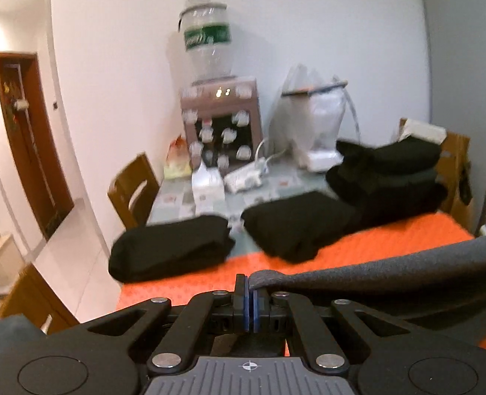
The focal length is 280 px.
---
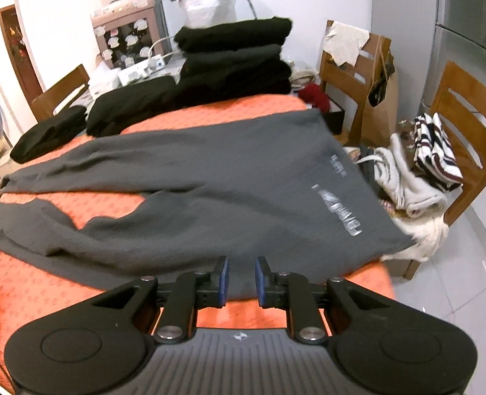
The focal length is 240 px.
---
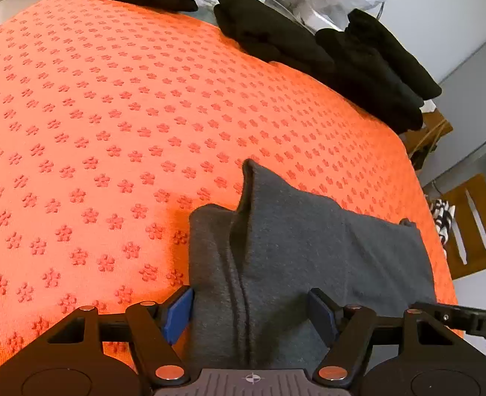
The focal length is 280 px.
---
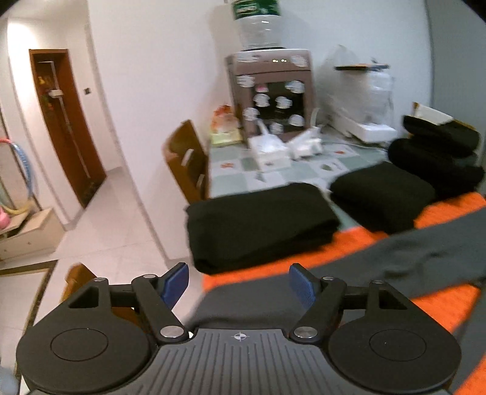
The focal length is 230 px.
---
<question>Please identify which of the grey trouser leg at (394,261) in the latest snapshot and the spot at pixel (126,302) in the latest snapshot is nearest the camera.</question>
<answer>spot at pixel (126,302) in the latest snapshot</answer>
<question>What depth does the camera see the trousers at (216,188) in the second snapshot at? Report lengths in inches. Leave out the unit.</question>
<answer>12.2</answer>
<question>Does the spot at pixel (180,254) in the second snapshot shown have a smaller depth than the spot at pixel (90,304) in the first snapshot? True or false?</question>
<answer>True.</answer>
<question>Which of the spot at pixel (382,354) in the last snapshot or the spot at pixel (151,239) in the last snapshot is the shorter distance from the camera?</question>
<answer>spot at pixel (382,354) in the last snapshot</answer>
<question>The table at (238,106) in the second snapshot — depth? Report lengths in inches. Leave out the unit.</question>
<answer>19.9</answer>
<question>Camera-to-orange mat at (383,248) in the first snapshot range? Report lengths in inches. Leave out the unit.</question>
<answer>21.5</answer>
